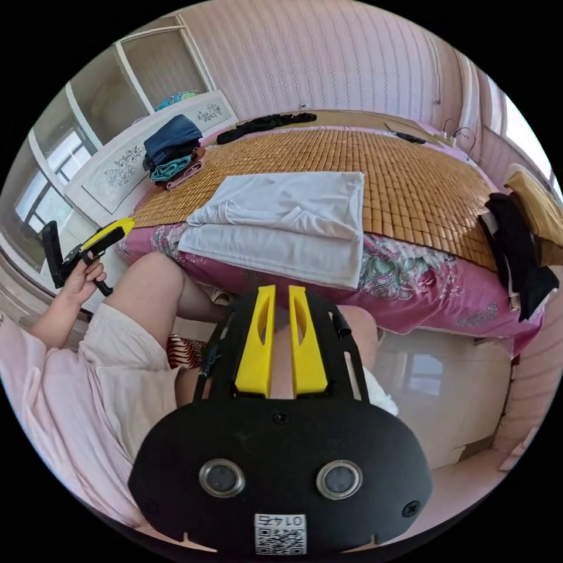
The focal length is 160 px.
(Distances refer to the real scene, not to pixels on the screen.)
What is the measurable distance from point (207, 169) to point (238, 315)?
0.887m

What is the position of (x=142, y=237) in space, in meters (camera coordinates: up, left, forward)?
(0.214, 0.598, 0.541)

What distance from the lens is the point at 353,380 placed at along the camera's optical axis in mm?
61

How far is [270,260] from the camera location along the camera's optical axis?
340mm

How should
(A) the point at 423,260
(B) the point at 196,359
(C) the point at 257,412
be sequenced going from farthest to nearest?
1. (B) the point at 196,359
2. (A) the point at 423,260
3. (C) the point at 257,412

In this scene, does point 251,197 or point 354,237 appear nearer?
point 354,237

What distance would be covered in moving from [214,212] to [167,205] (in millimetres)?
411

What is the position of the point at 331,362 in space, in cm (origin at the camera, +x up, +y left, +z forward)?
(-3.3, -2.2, 6.6)

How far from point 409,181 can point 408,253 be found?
0.967ft

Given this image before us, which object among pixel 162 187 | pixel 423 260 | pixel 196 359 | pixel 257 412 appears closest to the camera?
pixel 257 412

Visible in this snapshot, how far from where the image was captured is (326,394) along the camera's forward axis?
5.7 cm

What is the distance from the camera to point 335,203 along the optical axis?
1.063 feet

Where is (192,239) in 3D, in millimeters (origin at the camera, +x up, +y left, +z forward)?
(133, 246, 409)

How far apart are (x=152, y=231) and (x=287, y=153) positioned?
25.02 inches

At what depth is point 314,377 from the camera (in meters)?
0.061

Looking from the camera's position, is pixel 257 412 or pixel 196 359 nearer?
pixel 257 412

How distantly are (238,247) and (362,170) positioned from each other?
44.5 centimetres

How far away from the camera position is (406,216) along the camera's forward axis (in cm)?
29.2

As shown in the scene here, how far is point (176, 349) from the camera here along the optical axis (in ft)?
1.025

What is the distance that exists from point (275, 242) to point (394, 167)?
0.508 m

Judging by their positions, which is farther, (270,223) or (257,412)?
(270,223)

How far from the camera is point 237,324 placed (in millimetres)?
85

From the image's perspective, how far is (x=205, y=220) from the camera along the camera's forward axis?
1.324ft
